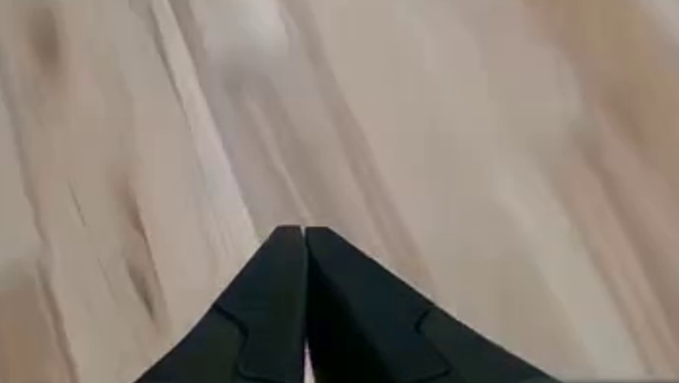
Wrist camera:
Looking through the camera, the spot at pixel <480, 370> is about 6.4cm away.
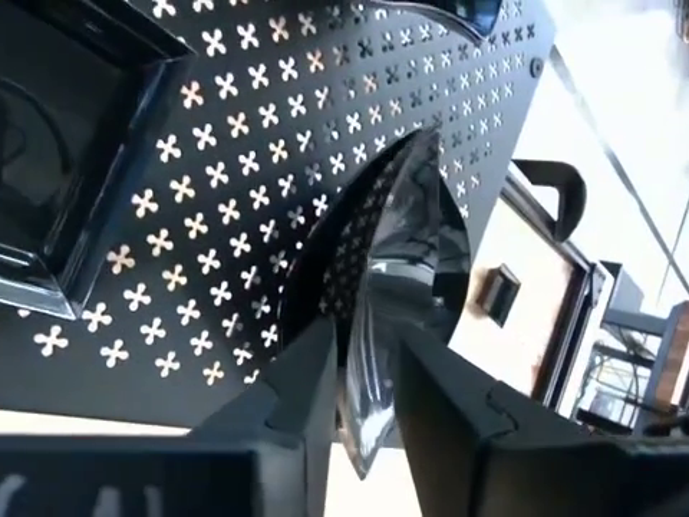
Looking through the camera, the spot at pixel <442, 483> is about 7.3cm away.
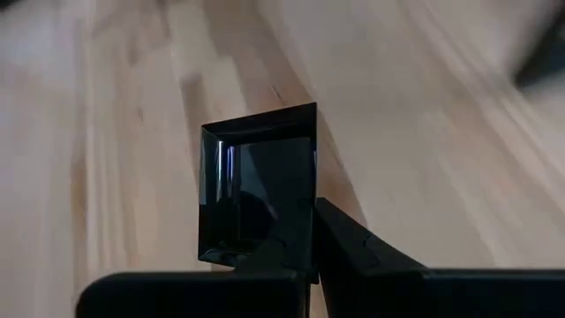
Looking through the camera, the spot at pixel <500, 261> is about 12.1cm away.
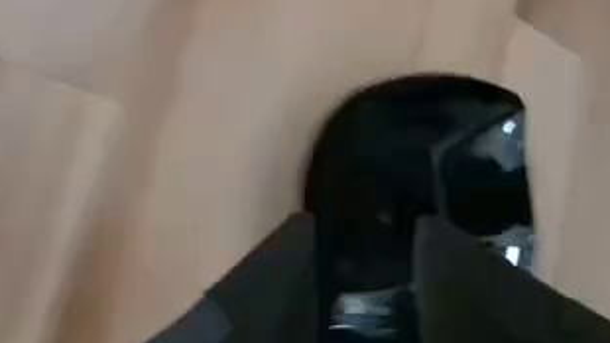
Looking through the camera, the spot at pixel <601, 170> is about 26.8cm away.
